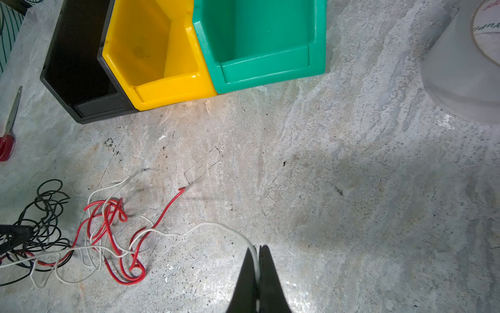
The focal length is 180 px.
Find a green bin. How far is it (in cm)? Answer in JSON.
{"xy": [262, 39], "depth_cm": 23.5}
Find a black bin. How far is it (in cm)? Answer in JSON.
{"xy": [73, 76], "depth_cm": 26.3}
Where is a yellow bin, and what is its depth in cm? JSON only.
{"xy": [151, 50], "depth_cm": 25.5}
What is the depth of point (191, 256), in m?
0.20
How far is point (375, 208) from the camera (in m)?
0.16
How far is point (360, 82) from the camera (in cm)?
18.8
